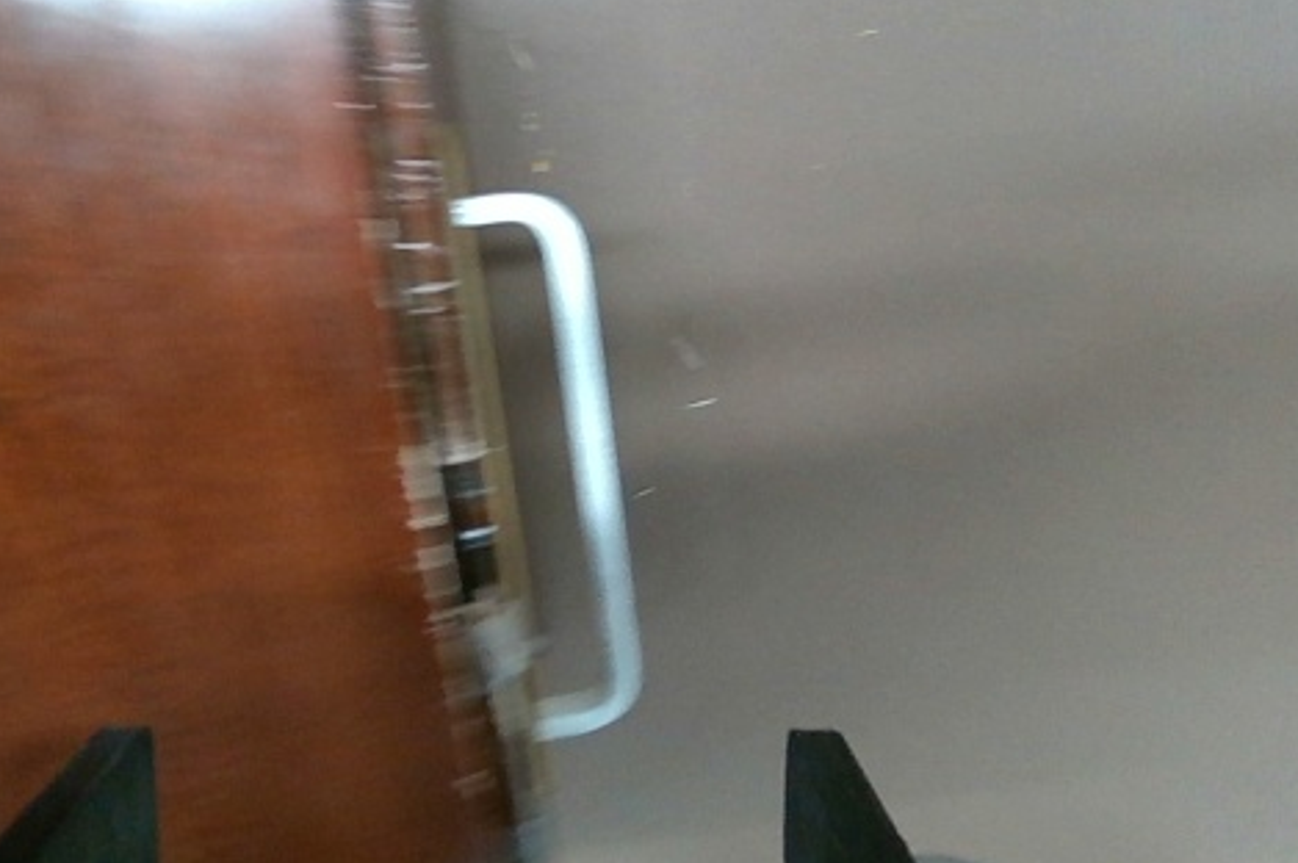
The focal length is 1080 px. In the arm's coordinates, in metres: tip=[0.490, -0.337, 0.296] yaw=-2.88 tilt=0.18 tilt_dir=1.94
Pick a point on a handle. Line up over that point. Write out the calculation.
Handle: at (577, 712)
Going straight down, the gripper lands at: (490, 480)
Error right in the image ≈ 0.030 m
Error up in the image ≈ -0.192 m
Image right, in the arm's axes = (cos(yaw), sin(yaw)) = (cos(-2.88), sin(-2.88)) = (-0.966, -0.259)
Image up, in the arm's axes = (-sin(yaw), cos(yaw)) = (0.259, -0.966)
Move = error right × image right + error up × image up = 0.030 × (-0.966, -0.259) + (-0.192) × (0.259, -0.966) = (-0.079, 0.178) m
New position = tip + move = (0.490, -0.337) + (-0.079, 0.178) = (0.411, -0.159) m
Distance to move = √((-0.079)² + 0.178²) = 0.195 m
Lined up before moving (within 0.02 m)? 0.195 ≥ 0.02, so no
